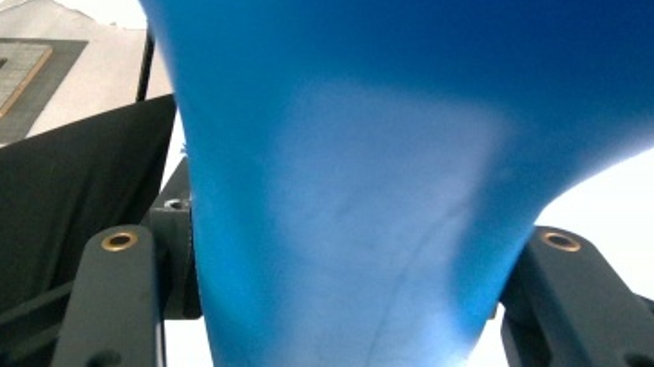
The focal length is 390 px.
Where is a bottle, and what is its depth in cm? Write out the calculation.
Position in the image: (383, 158)
Edges: (188, 150), (644, 150)
Apparent size = 644 - 188 = 456 px
Physical size ≈ 5.7 cm
Distance = focal length · physical size / apparent size = 390 · 5.7 / 456 = 4.9 cm
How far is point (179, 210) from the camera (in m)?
0.085
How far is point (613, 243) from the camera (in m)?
0.247
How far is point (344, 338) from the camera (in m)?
0.068
